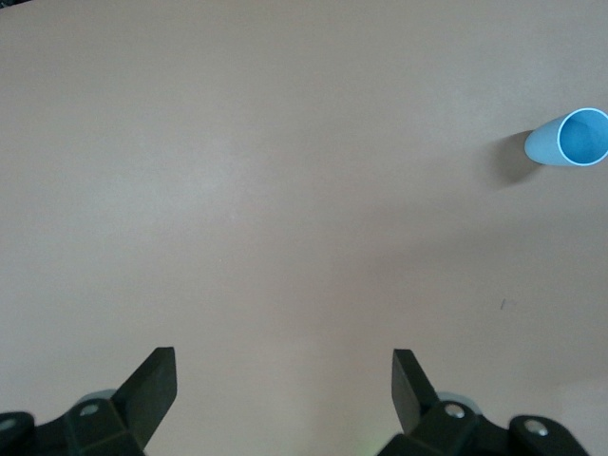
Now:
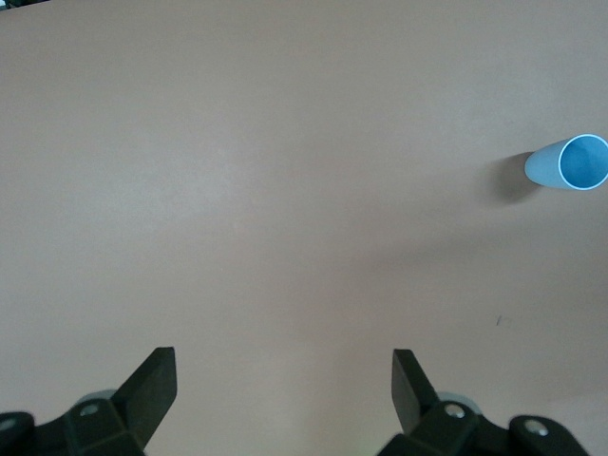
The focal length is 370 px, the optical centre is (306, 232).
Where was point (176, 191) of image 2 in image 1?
[172, 183]
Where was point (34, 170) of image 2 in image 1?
[32, 167]
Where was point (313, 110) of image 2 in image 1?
[306, 97]
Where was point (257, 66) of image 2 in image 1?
[249, 54]
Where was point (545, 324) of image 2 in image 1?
[551, 306]
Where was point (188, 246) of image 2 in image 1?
[186, 238]
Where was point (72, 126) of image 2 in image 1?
[67, 122]
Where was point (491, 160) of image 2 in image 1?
[490, 140]
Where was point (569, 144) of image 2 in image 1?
[568, 120]
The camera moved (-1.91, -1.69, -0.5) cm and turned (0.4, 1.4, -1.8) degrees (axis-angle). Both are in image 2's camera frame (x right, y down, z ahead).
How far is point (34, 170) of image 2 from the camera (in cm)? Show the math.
Match in image 1: (32, 167)
Lens distortion: small
Corrected for the turn = (32, 167) rotated by (-0.4, -1.4, 1.8) degrees = (20, 160)
Parallax in x = 20 - 34 = -14 px
Pixels from centre = 20 - 306 = -286 px
Depth = (focal length · move right - pixels from centre · move ahead) / parallax = (370 · (-1.91) - (-286) · (-0.5)) / (-14) = (-706.7 - 143) / (-14) = -849.7 / (-14) = 60.7 cm
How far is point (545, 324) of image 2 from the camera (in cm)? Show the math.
Match in image 1: (551, 306)
Lens distortion: small
Corrected for the turn = (551, 306) rotated by (-0.4, -1.4, 1.8) degrees = (536, 315)
Parallax in x = 536 - 545 = -9 px, too small to triangulate
Depth ≈ 65.1 cm
